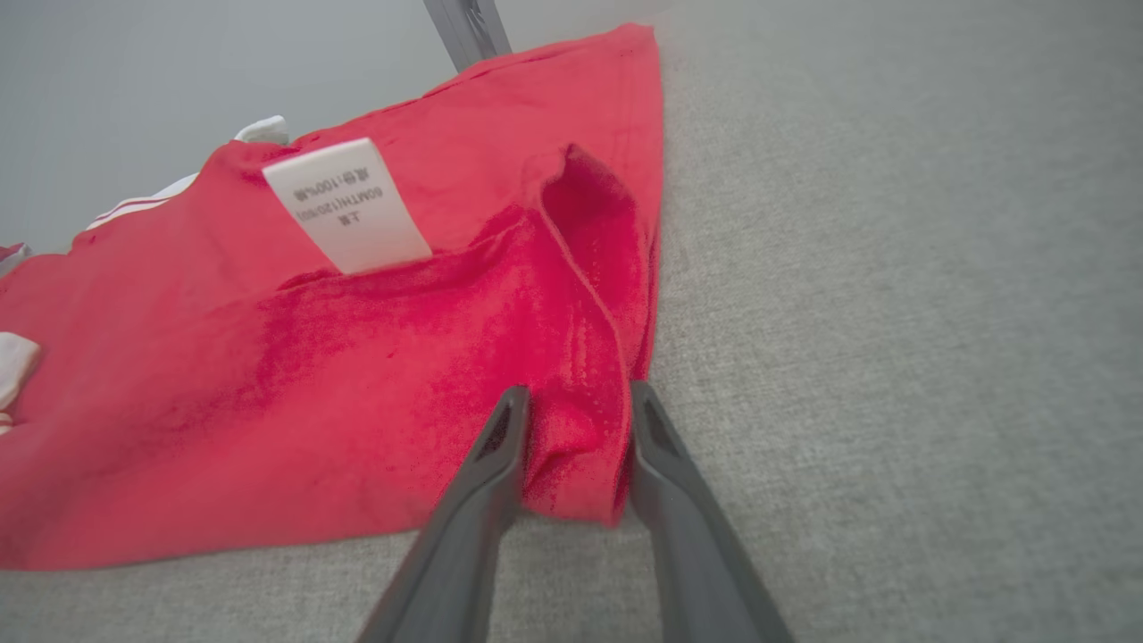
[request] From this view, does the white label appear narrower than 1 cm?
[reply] no
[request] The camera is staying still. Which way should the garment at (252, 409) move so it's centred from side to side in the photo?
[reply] right
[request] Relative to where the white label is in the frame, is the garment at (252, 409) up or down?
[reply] down
